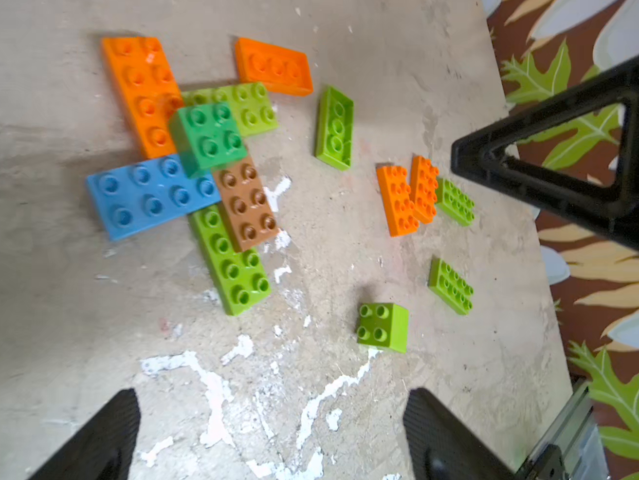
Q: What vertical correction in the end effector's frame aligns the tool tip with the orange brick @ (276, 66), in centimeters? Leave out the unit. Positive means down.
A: -7.4
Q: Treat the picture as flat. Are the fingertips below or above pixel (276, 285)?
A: below
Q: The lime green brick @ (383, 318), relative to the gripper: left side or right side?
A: right
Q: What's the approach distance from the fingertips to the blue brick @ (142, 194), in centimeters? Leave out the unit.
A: 9.5
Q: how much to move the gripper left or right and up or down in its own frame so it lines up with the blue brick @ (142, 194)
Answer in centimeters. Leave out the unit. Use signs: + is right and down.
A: -6.9, -2.4
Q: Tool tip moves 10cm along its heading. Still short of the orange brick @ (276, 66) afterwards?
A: yes
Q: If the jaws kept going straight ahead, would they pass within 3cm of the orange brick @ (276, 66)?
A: no
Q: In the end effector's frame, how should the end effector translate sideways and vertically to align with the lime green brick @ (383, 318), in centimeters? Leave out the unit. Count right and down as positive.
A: 8.2, 8.7
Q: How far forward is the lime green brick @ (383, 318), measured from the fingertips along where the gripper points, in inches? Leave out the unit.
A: 5.2
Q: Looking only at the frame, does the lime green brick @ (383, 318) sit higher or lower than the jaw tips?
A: higher
